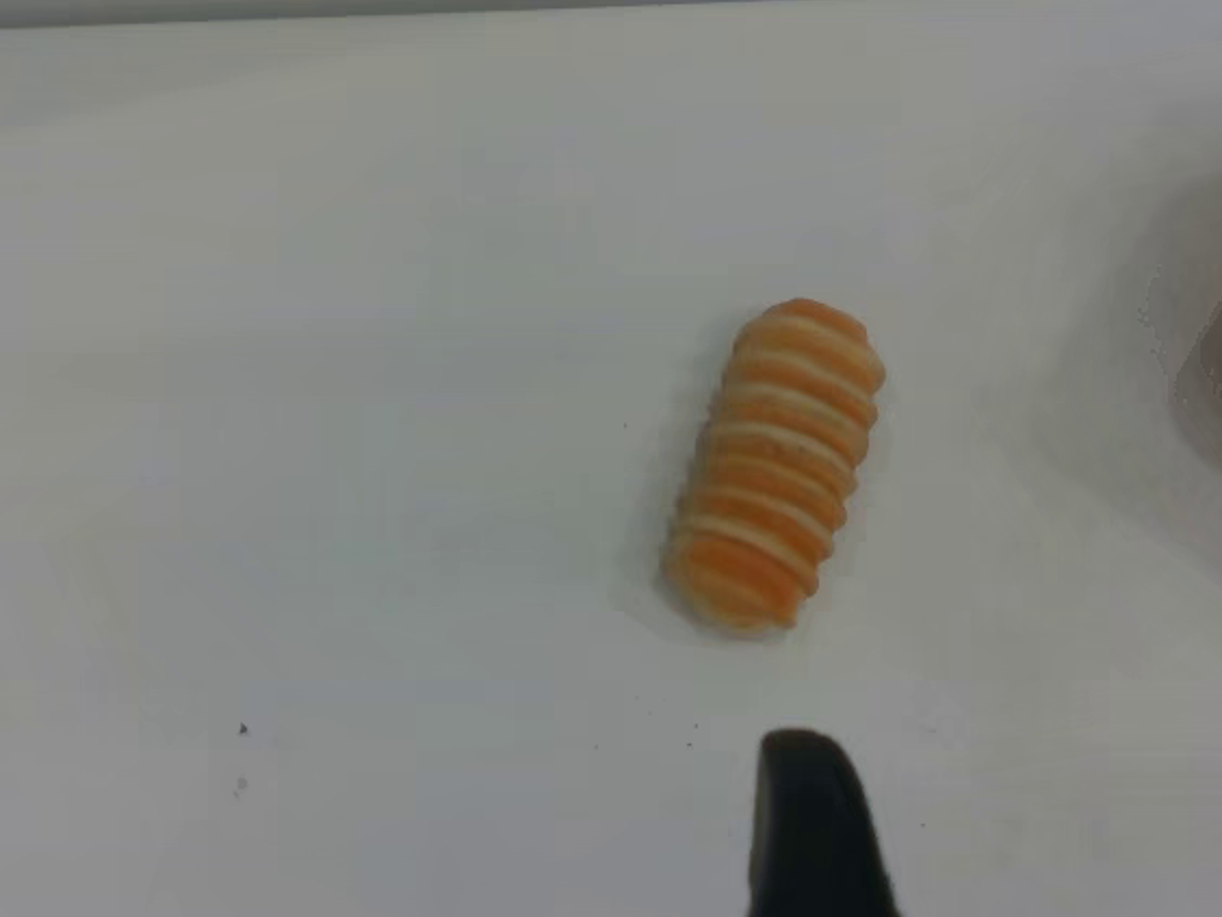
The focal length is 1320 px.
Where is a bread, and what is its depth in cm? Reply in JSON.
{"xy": [774, 467], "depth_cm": 50.3}
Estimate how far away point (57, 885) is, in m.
0.460
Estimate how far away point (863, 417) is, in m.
0.530
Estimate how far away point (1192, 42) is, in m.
0.660
